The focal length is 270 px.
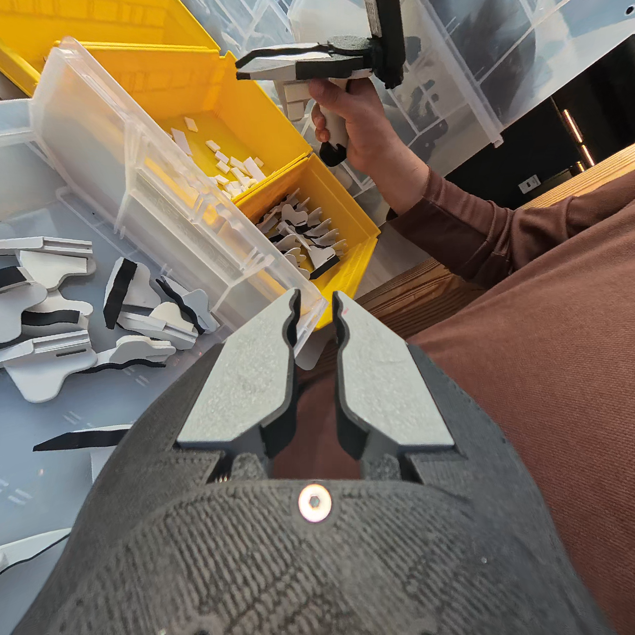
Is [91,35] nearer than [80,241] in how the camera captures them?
No

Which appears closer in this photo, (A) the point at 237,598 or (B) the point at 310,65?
(A) the point at 237,598

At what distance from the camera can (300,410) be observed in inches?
16.84

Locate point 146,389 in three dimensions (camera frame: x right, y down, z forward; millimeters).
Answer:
(-202, 85, 314)

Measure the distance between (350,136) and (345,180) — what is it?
0.697 feet

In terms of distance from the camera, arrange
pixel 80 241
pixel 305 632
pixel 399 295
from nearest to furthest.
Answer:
1. pixel 305 632
2. pixel 80 241
3. pixel 399 295

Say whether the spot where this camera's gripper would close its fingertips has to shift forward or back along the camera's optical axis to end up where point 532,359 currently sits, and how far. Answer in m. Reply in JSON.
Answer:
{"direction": "forward", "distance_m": 0.065}

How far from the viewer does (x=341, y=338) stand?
0.108 m

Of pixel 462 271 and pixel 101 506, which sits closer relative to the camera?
pixel 101 506

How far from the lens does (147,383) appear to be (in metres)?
0.317

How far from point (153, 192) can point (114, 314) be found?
0.142 meters

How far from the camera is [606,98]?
3.546 m

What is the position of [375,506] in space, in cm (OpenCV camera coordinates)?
(1.1, 3.5, 4.9)

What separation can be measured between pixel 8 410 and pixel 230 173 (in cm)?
45.7

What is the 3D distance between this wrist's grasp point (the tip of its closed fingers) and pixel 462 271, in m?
0.349

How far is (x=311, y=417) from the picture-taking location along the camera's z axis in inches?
15.65

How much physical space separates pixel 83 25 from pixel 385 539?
634 mm

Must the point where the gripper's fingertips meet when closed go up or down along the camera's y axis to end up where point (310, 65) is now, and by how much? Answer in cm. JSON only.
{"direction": "up", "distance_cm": 25.0}

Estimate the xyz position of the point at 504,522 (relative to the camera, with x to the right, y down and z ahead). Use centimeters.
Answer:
(3.6, 3.9, 5.1)

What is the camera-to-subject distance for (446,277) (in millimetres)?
525

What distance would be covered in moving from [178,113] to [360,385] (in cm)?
60.0

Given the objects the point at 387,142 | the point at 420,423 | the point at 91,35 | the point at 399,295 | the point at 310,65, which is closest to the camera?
the point at 420,423

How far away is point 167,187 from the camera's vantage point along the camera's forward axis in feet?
0.939

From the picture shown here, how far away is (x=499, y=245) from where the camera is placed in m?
0.372

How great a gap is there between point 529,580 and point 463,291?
524mm

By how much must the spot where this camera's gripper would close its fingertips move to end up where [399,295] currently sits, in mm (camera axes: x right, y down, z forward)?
(193, -36, 477)

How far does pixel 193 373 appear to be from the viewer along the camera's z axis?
0.083m
